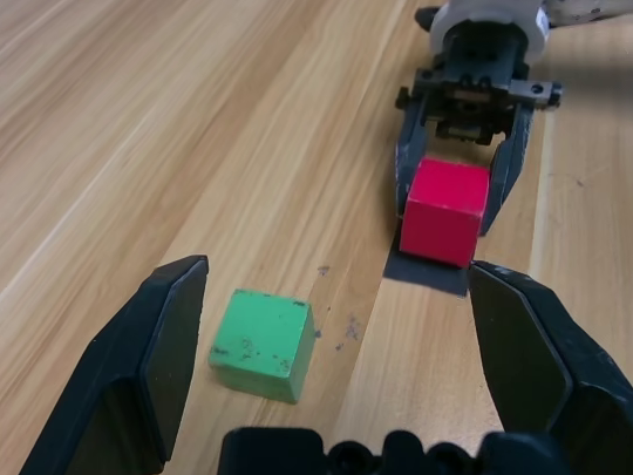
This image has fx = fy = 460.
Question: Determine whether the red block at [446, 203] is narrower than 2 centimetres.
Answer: No

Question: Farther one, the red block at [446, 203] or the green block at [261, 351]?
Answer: The red block

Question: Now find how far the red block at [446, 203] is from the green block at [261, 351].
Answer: 122 millimetres

